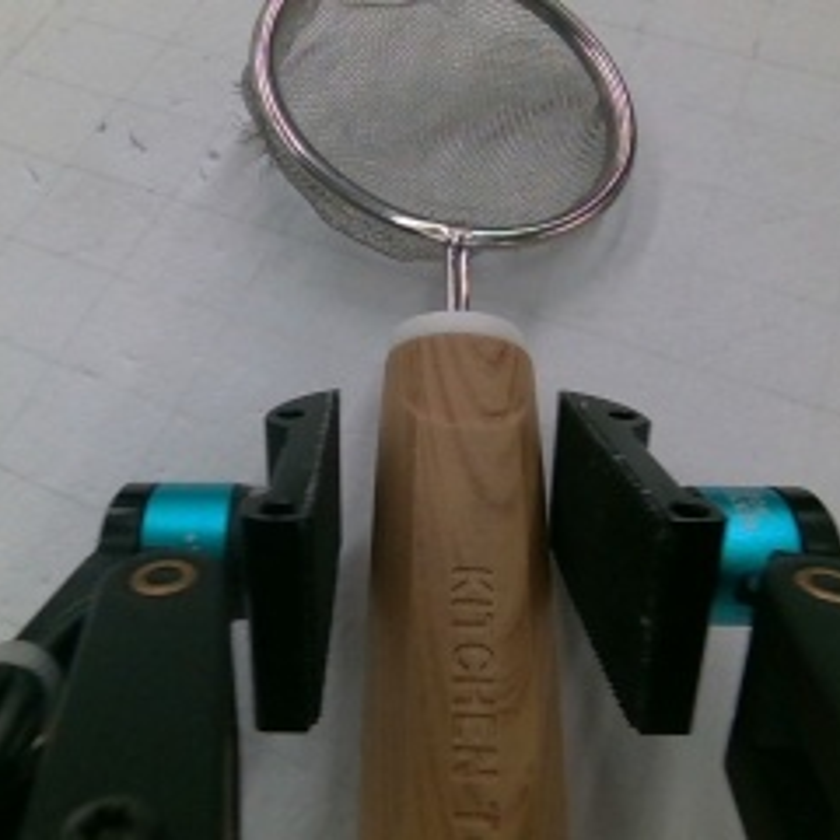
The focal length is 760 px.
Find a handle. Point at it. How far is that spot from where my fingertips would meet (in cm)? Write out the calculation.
Where the fingertips would meet: pixel (439, 470), depth ≈ 11.4 cm
Handle: pixel (463, 775), depth ≈ 7.0 cm
Forward = object depth - fingertip depth = 7.0 - 11.4 = -4.4 cm
Right of the fingertips ≈ -0.1 cm
Down from the fingertips ≈ 2.6 cm
Straight-line distance = sqrt(forward^2 + right^2 + down^2) = sqrt((-4.4)^2 + (-0.1)^2 + 2.6^2) = 5.1 cm
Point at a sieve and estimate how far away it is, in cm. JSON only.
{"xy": [439, 110], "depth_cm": 15.0}
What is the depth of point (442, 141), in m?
0.144
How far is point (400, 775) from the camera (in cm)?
7.2
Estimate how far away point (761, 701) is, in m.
0.065
